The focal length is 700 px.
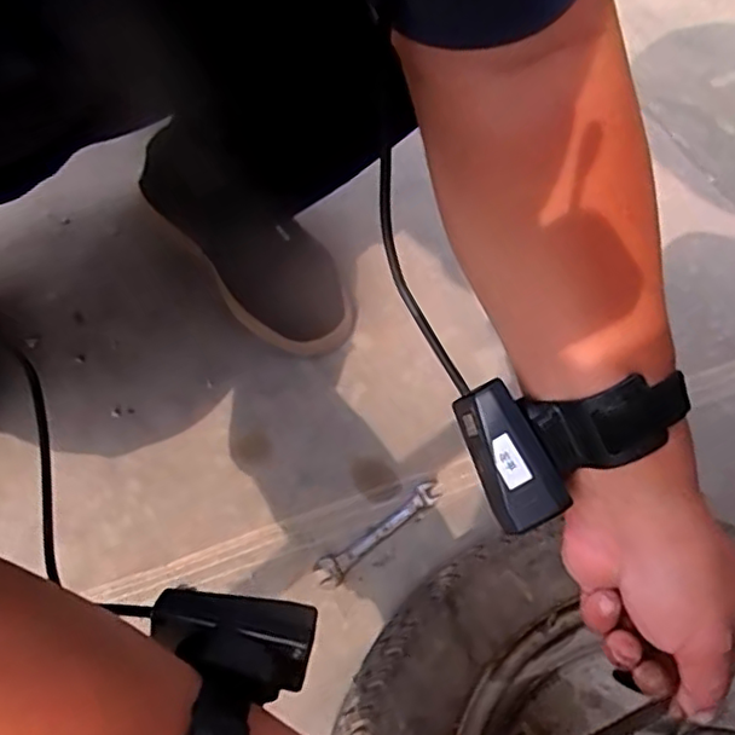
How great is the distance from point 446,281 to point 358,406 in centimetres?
16.9

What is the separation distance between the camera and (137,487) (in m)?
0.544

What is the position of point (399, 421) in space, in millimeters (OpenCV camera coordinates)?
(28, 46, 604)

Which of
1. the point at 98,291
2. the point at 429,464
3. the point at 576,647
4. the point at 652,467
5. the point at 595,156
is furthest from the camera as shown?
the point at 98,291

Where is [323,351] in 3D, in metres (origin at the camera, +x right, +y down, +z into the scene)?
(-0.040, -0.015, 0.629)

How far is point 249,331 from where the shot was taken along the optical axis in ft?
2.105

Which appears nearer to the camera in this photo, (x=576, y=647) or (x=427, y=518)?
(x=576, y=647)

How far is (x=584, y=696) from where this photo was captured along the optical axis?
0.465 m

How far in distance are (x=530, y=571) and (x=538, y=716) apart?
0.091 meters

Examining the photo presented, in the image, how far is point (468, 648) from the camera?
423mm

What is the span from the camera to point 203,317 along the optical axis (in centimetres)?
65.5

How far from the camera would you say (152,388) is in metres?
0.605

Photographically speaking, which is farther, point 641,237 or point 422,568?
point 422,568

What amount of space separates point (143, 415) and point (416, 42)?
1.329 feet

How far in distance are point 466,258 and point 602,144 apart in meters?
0.083

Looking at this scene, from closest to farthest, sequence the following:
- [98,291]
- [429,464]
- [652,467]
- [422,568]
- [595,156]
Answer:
[595,156]
[652,467]
[422,568]
[429,464]
[98,291]

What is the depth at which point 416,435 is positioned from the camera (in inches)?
23.51

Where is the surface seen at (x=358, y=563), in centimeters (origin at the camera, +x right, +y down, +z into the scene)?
(-0.7, 14.7, 52.6)

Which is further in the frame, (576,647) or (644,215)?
(576,647)

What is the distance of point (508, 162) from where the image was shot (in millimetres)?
298

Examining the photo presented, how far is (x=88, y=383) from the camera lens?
59.9 cm

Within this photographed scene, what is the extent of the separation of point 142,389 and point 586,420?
15.99 inches

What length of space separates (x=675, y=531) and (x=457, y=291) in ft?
1.273
